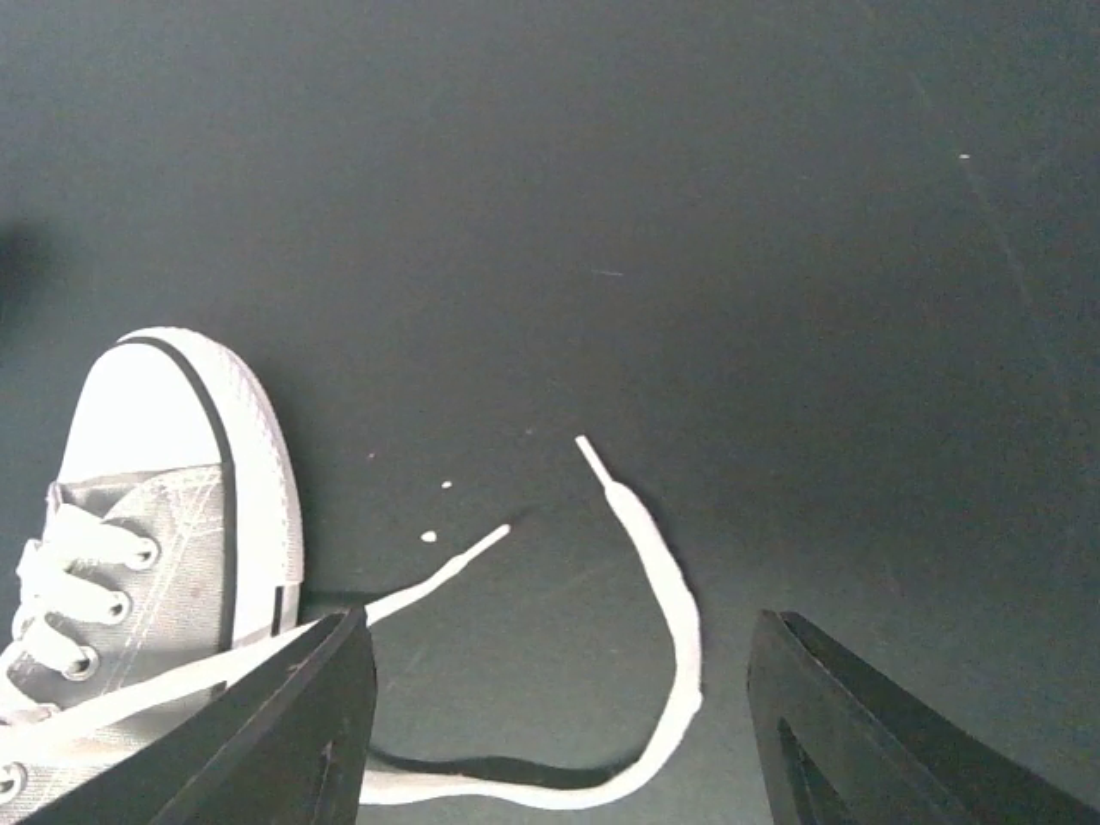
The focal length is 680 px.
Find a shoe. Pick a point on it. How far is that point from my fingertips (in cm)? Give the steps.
Where the fingertips would meet: at (562, 648), depth ≈ 9.6 cm
Shoe: at (162, 568), depth ≈ 20.0 cm
Forward = object depth - fingertip depth = 20.0 - 9.6 = 10.4 cm
Right of the fingertips ≈ -11.7 cm
Down from the fingertips ≈ 1.3 cm
Total distance = √(forward² + right² + down²) = √(10.4² + (-11.7)² + 1.3²) = 15.7 cm
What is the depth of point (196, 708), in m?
0.191
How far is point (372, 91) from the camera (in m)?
0.265
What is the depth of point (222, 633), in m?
0.203
